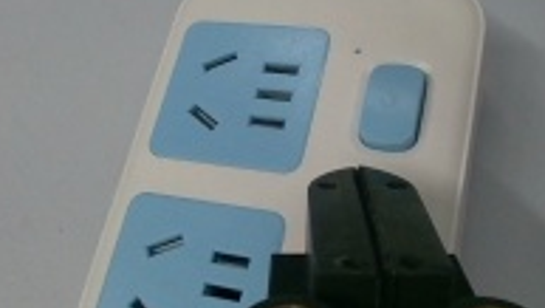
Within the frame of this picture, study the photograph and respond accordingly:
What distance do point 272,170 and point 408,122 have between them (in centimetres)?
2.8

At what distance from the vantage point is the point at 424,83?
0.401 feet

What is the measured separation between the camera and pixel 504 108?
0.15m

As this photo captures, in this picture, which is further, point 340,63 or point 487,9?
point 487,9

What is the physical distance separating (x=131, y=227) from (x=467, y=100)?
2.79 inches

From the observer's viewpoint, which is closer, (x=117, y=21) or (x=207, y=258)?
(x=207, y=258)

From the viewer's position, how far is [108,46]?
0.595 feet

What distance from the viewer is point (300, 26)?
0.435ft

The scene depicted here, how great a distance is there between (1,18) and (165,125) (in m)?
0.10

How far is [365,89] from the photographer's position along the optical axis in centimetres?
12.4

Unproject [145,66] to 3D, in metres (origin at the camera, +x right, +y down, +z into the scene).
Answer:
(-0.036, -0.025, 0.175)

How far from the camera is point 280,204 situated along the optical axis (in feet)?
0.38

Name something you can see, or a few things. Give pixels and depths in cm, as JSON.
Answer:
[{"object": "power strip", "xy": [261, 185], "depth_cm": 11.9}, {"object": "blue switch button", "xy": [393, 103], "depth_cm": 12.1}]

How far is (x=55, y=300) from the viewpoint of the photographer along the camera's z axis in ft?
0.50

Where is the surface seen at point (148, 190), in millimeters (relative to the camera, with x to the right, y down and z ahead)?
(-25, 8, 125)

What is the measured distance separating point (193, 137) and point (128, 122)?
0.05 metres

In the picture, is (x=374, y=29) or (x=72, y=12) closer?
(x=374, y=29)

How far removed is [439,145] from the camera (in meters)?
0.12
